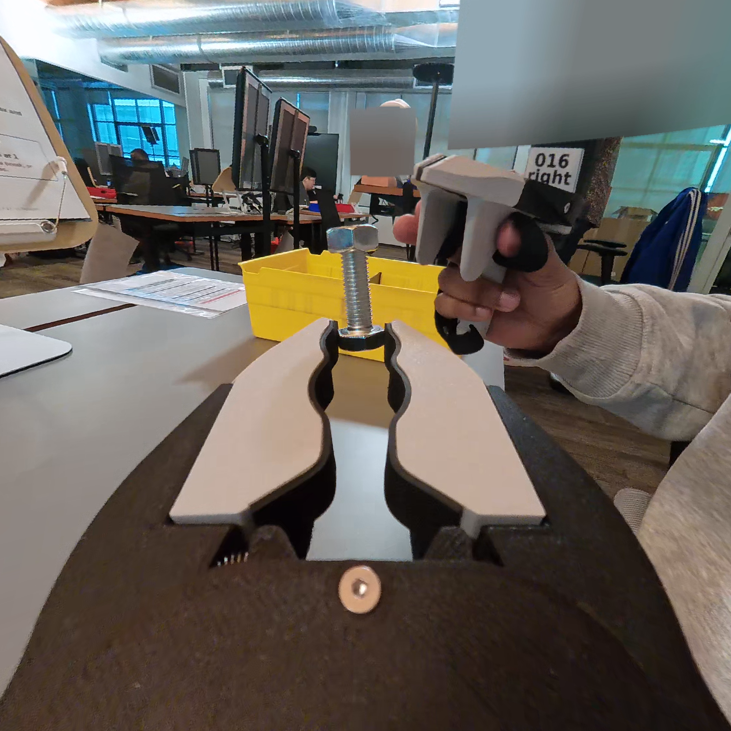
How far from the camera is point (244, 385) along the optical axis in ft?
0.31

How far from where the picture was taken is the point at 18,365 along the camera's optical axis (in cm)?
36.8

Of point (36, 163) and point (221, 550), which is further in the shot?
point (36, 163)

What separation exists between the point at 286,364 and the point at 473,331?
195 mm

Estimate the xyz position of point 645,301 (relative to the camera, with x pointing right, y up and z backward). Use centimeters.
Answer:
(19.9, 4.6, -25.0)

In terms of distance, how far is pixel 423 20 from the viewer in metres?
3.78

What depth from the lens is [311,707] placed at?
0.139ft

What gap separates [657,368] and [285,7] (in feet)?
18.68

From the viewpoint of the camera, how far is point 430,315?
407 millimetres

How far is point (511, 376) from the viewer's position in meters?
2.14

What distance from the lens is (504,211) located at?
193 mm

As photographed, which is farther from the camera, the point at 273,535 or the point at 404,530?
the point at 404,530

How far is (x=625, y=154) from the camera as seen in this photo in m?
4.74

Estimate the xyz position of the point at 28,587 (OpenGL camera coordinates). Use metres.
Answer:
(-0.169, -0.110, -0.184)

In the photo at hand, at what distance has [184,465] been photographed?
74 mm

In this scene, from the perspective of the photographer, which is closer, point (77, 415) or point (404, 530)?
point (404, 530)

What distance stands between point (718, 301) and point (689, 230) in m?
1.91

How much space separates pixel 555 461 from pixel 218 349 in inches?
17.52

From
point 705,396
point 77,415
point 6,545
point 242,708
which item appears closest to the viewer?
point 242,708

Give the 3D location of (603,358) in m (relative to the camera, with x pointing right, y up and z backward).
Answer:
(0.168, 0.006, -0.251)

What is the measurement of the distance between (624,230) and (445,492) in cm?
497.5

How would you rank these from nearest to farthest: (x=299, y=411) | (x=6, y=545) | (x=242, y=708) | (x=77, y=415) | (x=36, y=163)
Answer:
(x=242, y=708)
(x=299, y=411)
(x=6, y=545)
(x=77, y=415)
(x=36, y=163)

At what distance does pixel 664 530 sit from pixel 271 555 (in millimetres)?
231
